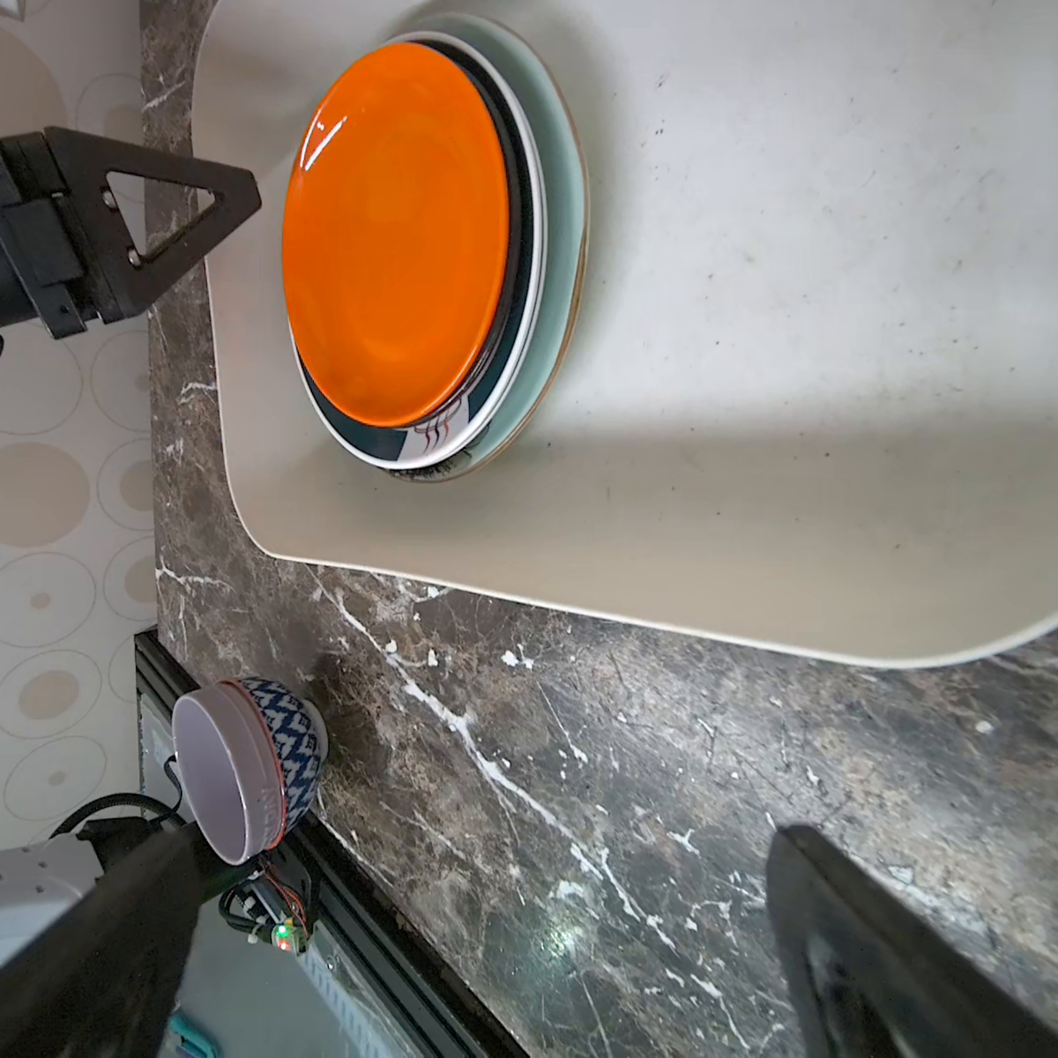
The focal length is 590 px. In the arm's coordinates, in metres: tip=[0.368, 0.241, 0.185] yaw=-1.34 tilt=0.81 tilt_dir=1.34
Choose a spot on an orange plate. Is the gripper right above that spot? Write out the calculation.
Orange plate: at (398, 178)
Where the gripper would land: (793, 621)
Offset right in the picture: about -0.168 m
Offset up in the picture: about 0.175 m
Picture right, in the arm's axes = (cos(yaw), sin(yaw)) = (cos(-1.34), sin(-1.34)) = (0.229, -0.973)
Picture up, in the arm's axes = (-sin(yaw), cos(yaw)) = (0.973, 0.229)
Move = offset right * picture right + offset up * picture up = -0.168 * (0.229, -0.973) + 0.175 * (0.973, 0.229) = (0.132, 0.204) m
Target = tip + move = (0.368, 0.241) + (0.132, 0.204) = (0.500, 0.445) m
Distance to move = sqrt(0.132^2 + 0.204^2) = 0.243 m
Lined up (within 0.02 m)? 0.243 >= 0.02, so no
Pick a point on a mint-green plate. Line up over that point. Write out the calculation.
Mint-green plate: at (493, 38)
Where the gripper would land: (793, 621)
Offset right in the picture: about -0.121 m
Offset up in the picture: about 0.219 m
Picture right, in the arm's axes = (cos(yaw), sin(yaw)) = (cos(-1.34), sin(-1.34)) = (0.229, -0.973)
Picture up, in the arm's axes = (-sin(yaw), cos(yaw)) = (0.973, 0.229)
Move = offset right * picture right + offset up * picture up = -0.121 * (0.229, -0.973) + 0.219 * (0.973, 0.229) = (0.185, 0.168) m
Target = tip + move = (0.368, 0.241) + (0.185, 0.168) = (0.553, 0.409) m
Distance to move = sqrt(0.185^2 + 0.168^2) = 0.250 m
Lined up before moving (within 0.02 m)? 0.250 >= 0.02, so no
